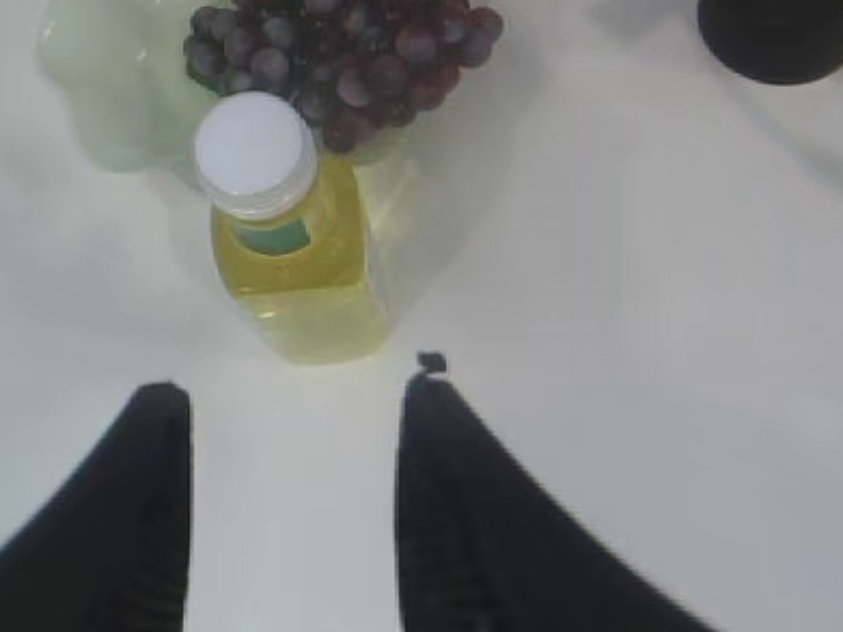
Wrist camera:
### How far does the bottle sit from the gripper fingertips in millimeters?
253 mm

